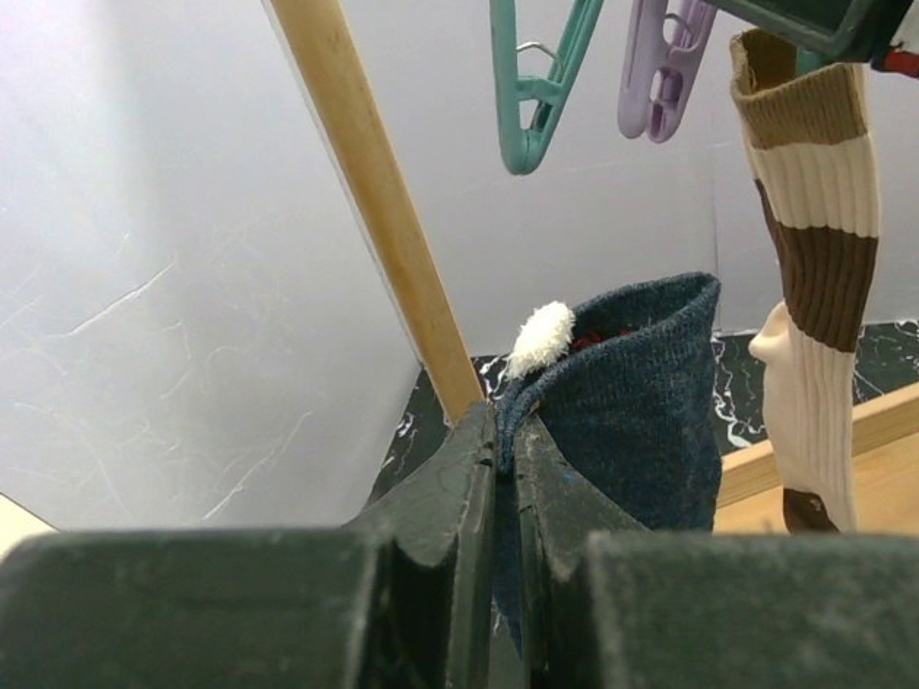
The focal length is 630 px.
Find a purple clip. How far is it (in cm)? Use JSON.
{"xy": [647, 111], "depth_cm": 19.3}
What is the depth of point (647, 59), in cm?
18.5
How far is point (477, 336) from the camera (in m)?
0.83
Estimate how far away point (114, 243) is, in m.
0.45
